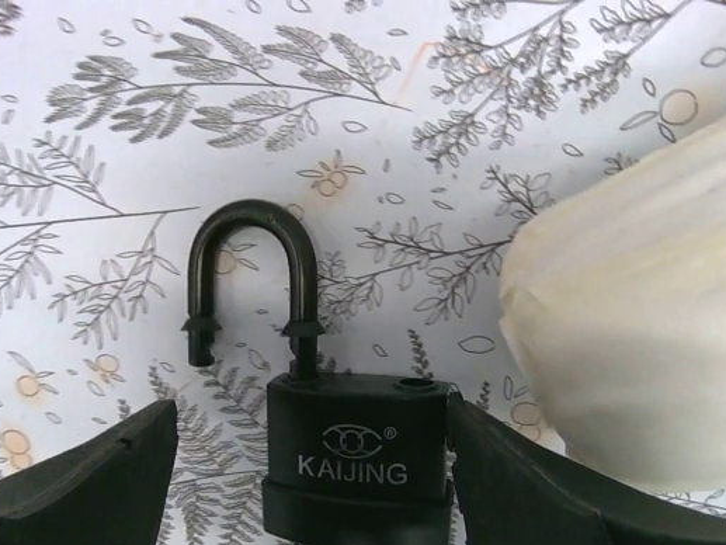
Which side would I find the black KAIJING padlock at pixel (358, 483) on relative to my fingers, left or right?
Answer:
For the black KAIJING padlock at pixel (358, 483), it's right.
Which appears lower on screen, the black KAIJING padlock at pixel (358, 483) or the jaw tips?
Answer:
The black KAIJING padlock at pixel (358, 483) is lower in the picture.
